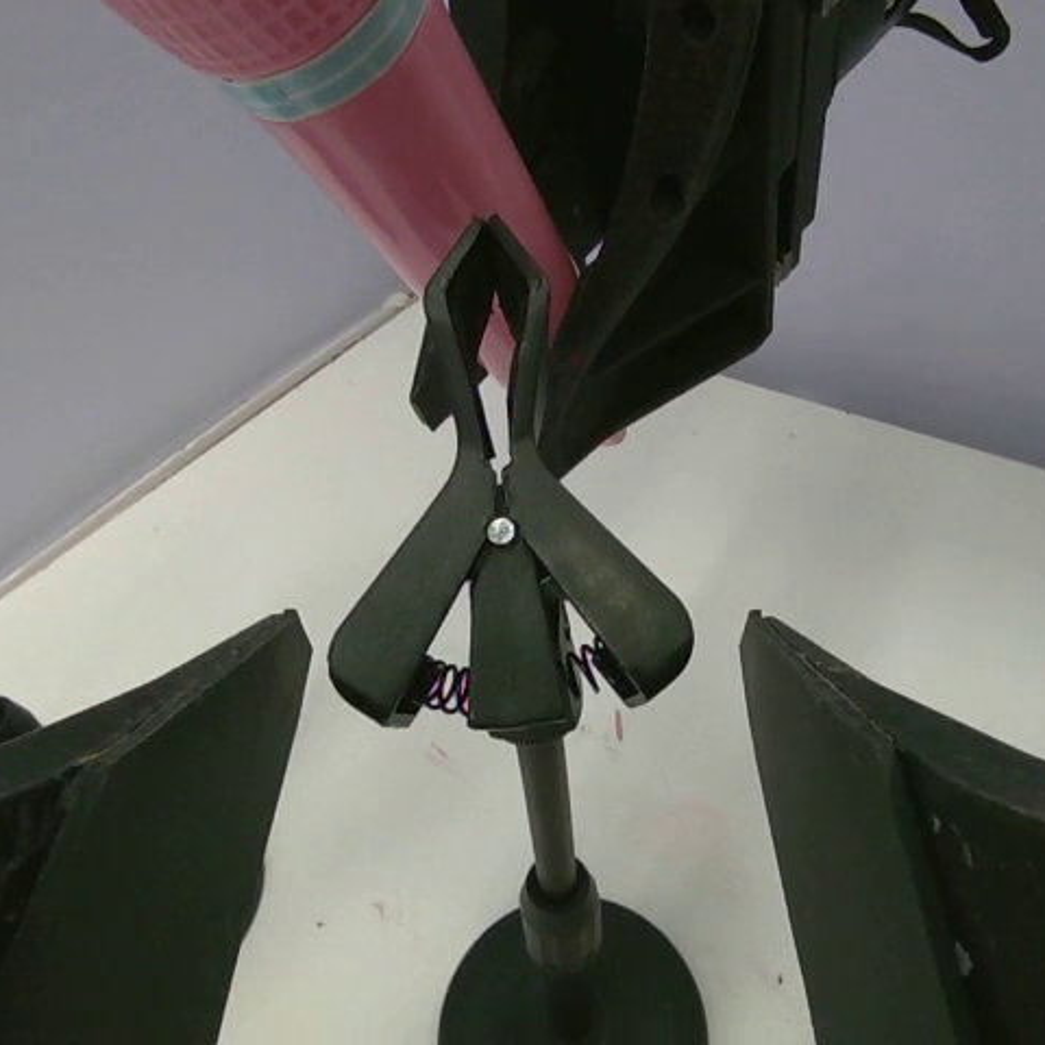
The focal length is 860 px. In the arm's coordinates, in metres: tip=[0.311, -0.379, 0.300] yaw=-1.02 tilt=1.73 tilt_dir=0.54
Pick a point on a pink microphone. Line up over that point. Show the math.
Pink microphone: at (371, 92)
Spot straight below the gripper: (522, 640)
Offset right in the image ≈ -0.016 m
Offset up in the image ≈ 0.032 m
Image right, in the arm's axes = (cos(yaw), sin(yaw)) = (cos(-1.02), sin(-1.02)) = (0.523, -0.852)
Image up, in the arm's axes = (-sin(yaw), cos(yaw)) = (0.852, 0.523)
Move = offset right × image right + offset up × image up = -0.016 × (0.523, -0.852) + 0.032 × (0.852, 0.523) = (0.019, 0.030) m
Goal = tip + move = (0.311, -0.379) + (0.019, 0.030) = (0.330, -0.349) m
Distance to move = √(0.019² + 0.030²) = 0.036 m
Already lined up (within 0.02 m)? 0.036 ≥ 0.02, so no
